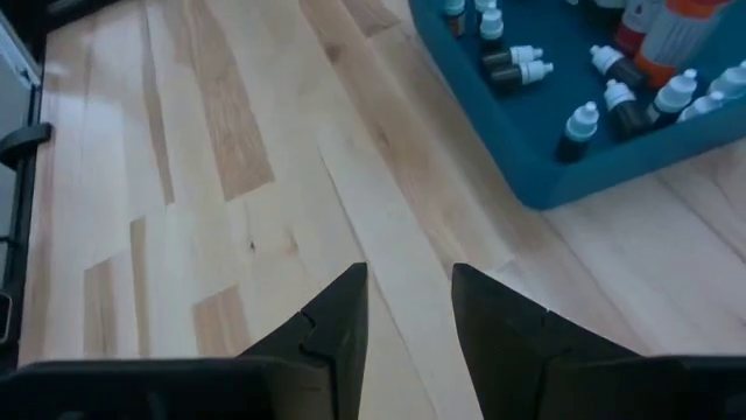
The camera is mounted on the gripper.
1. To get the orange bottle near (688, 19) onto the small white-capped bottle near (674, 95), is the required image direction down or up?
down
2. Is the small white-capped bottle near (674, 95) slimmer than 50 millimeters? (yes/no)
Yes.
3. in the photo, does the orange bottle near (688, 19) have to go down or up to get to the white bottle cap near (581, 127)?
down
